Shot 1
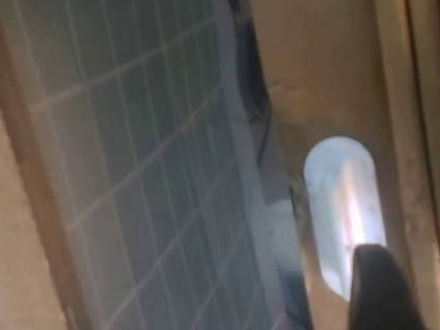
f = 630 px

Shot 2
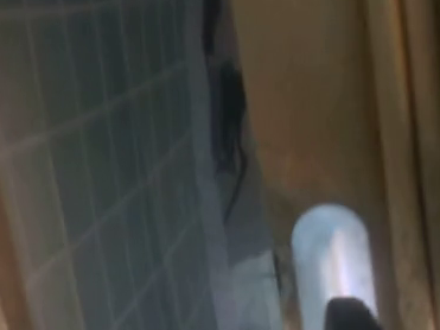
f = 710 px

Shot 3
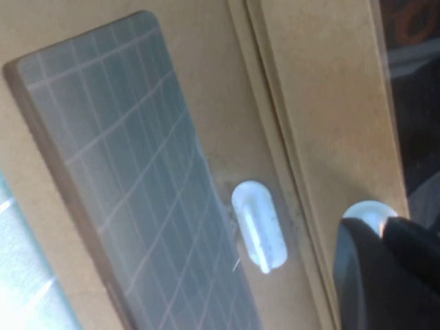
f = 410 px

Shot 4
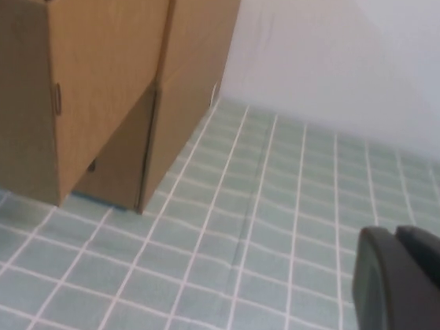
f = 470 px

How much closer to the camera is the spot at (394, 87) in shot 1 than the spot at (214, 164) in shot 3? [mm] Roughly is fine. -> 32 millimetres
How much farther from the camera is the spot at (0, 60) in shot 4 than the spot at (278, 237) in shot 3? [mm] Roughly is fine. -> 50 millimetres
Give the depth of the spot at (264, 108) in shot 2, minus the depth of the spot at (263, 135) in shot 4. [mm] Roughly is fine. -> -530 millimetres
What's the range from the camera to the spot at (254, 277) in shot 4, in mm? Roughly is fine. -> 442 millimetres
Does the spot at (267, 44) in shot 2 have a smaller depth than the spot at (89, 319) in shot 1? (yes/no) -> yes
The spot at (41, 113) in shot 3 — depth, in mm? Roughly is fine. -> 189 millimetres
